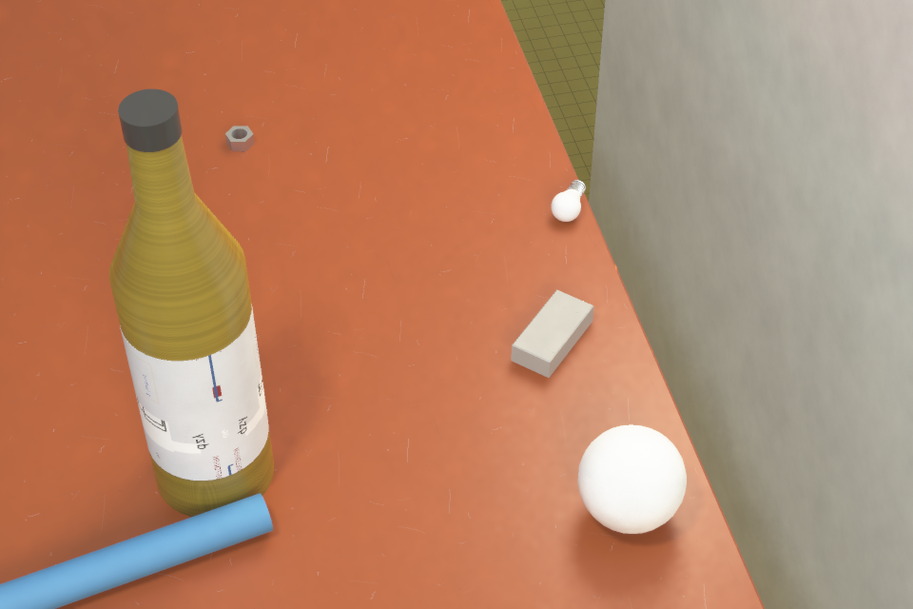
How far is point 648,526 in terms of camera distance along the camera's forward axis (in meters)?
0.943

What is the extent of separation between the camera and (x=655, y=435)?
94.9 cm

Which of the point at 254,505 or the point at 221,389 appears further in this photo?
the point at 254,505

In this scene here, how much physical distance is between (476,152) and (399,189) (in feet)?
0.241

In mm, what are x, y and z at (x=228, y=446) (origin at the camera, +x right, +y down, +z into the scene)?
(-137, 85, 937)

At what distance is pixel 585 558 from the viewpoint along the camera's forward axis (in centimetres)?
96.2

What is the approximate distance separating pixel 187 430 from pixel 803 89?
60.6cm

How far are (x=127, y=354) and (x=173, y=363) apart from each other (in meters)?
0.039

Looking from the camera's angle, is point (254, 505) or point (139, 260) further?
point (254, 505)

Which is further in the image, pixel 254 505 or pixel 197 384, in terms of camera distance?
pixel 254 505

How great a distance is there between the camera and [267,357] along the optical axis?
1.076m

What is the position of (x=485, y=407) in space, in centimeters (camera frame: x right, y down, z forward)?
(1.9, 6.9, 104.5)

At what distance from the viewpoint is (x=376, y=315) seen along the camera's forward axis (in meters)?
1.103

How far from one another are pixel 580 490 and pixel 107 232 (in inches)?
16.85

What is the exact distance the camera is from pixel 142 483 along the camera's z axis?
1.001 metres

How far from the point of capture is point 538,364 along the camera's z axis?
1.058 m

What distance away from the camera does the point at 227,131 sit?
122.6cm
